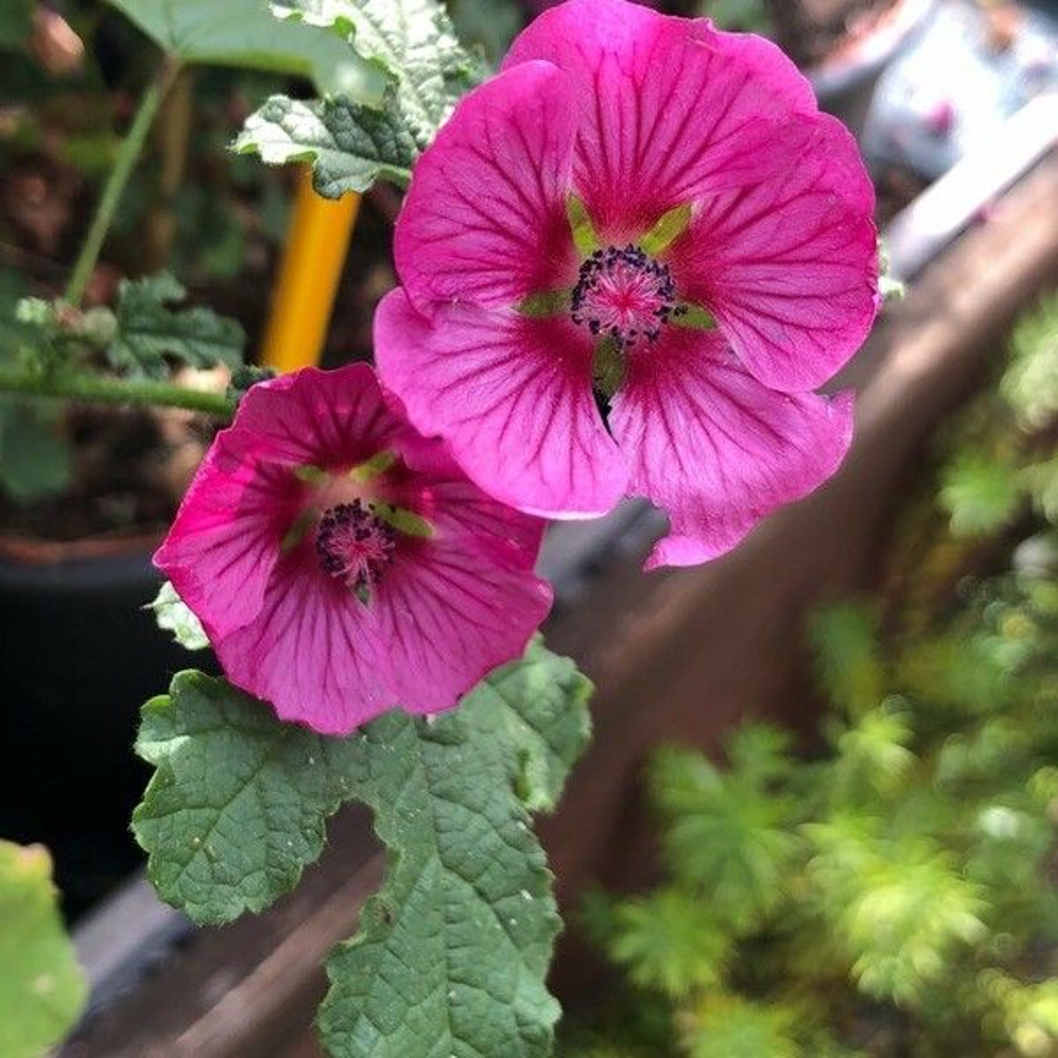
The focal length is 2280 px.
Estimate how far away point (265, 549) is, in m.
0.205
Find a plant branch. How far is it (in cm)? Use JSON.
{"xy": [120, 178], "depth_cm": 25.7}
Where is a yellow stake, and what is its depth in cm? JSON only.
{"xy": [307, 277], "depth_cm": 28.7}
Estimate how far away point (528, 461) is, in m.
0.193
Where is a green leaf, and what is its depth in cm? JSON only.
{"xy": [233, 797], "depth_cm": 20.3}
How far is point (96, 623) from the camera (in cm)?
32.9
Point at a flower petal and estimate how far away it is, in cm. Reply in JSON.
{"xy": [789, 260], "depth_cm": 20.3}
